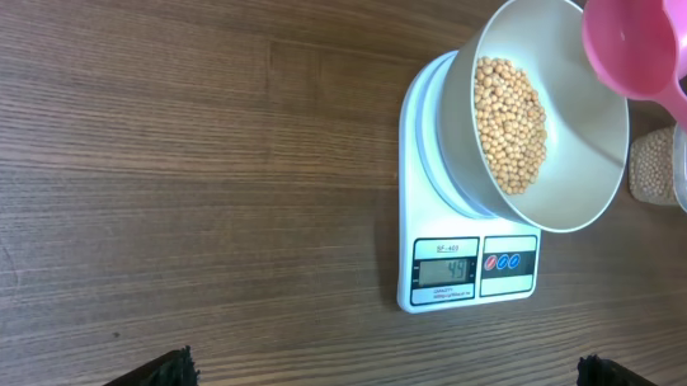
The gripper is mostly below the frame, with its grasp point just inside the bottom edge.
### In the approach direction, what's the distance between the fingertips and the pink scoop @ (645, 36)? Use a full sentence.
The remaining forward travel before the fingers are even with the pink scoop @ (645, 36) is 19.1 centimeters.

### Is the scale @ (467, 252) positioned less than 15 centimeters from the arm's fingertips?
nope

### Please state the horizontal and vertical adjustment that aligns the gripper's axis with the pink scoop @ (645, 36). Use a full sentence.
To line the gripper up with the pink scoop @ (645, 36) in its own frame, it should move 14.4 centimeters right and 6.9 centimeters up.

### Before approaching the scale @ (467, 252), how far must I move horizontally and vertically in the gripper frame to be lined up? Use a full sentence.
To line the gripper up with the scale @ (467, 252) in its own frame, it should move 6.0 centimeters right and 9.9 centimeters down.

